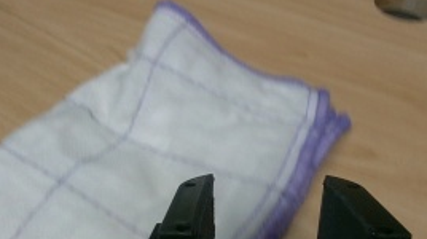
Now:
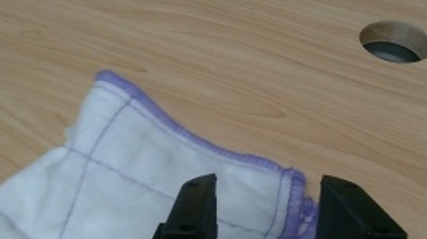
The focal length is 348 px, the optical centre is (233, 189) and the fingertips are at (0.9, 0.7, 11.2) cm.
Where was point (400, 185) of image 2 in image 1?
[403, 110]
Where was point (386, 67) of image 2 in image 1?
[395, 26]
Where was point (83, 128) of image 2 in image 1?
[149, 40]
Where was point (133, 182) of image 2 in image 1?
[189, 85]
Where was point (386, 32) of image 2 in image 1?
[398, 0]
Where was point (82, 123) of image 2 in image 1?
[147, 37]
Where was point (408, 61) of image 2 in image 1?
[416, 21]
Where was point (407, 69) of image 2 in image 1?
[414, 27]
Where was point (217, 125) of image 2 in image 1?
[254, 53]
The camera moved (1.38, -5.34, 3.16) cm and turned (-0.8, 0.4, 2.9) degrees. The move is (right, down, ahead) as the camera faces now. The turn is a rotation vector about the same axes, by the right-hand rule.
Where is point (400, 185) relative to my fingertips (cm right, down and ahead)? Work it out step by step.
Match in image 1: (403, 110)
Lens distortion: small
With the camera's turn undone = (403, 110) rotated by (0.8, -0.4, -2.9) degrees = (396, 97)
Disparity in y = 97 - 185 = -88 px
Pixels from centre = 97 - 189 = -92 px
Depth = (focal length × move down - pixels from centre × move ahead) / disparity = (348 × (-5.34) - (-92) × 3.16) / (-88) = (-1858.32 - (-290.72)) / (-88) = -1567.6 / (-88) = 17.8 cm
Right of the camera = (x - centre x) × depth / focal length = (400 - 233) × 17.8 / 348 = 8.5 cm
Down from the camera = (y - centre y) × depth / focal length = (185 - 189) × 17.8 / 348 = -0.2 cm
From the fingertips = (right, down, depth) - fingertips = (8.5, -0.2, 17.8) - (0.9, 0.7, 11.2) = (7.6, -0.9, 6.6) cm
Between the fingers? no
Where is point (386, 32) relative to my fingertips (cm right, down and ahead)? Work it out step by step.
Match in image 1: (398, 0)
Lens distortion: small
With the camera's turn undone = (398, 0) rotated by (0.8, -0.4, -2.9) degrees = (386, -14)
Disparity in y = -14 - 32 = -46 px
Pixels from centre = -14 - 189 = -203 px
Depth = (focal length × move down - pixels from centre × move ahead) / disparity = (348 × (-5.34) - (-203) × 3.16) / (-46) = (-1858.32 - (-641.48)) / (-46) = -1216.84 / (-46) = 26.5 cm
Right of the camera ≈ 11.8 cm
Down from the camera ≈ -12.1 cm
From the fingertips = (right, down, depth) - fingertips = (11.8, -12.1, 26.5) - (0.9, 0.7, 11.2) = (10.9, -12.8, 15.3) cm
Between the fingers? no
